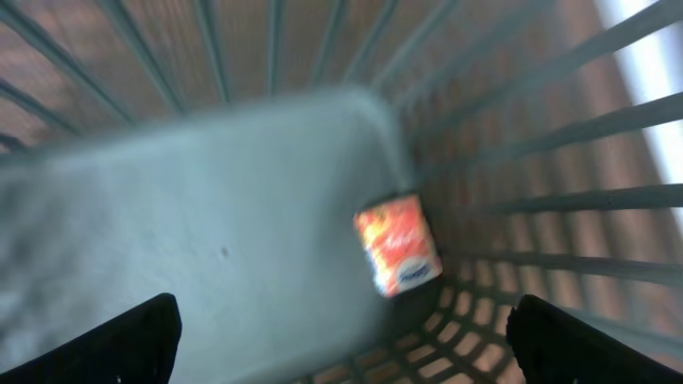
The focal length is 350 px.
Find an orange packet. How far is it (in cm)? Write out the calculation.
Pixel: (398, 244)
Edges: (384, 203), (412, 287)
Size in pixels = √((412 - 384)² + (287 - 203)²) = 89 px
Actual size ≈ 7.5 cm
Distance from the camera = focal length · actual size / size in pixels = 350 · 7.5 / 89 = 29.5 cm
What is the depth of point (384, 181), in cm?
31.8
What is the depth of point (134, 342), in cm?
7.5
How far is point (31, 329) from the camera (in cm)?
24.6
